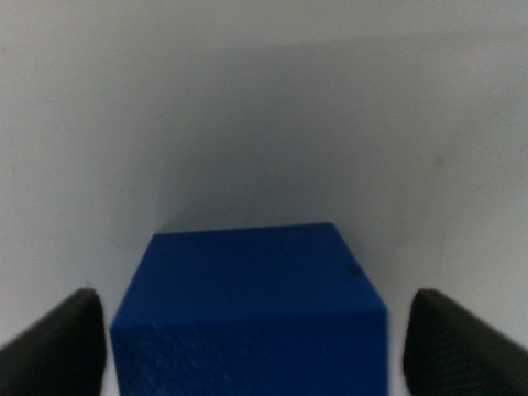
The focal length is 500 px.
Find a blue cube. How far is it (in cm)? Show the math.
Pixel: (250, 308)
Edges: (119, 309), (386, 309)
Size in pixels = 386 - 119 = 267 px
Actual size ~ 5.6 cm
Distance = focal length * actual size / size in pixels = 500 * 5.6 / 267 = 10.5 cm
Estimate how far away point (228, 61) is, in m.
0.137
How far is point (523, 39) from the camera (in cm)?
13.5
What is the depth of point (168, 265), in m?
0.128
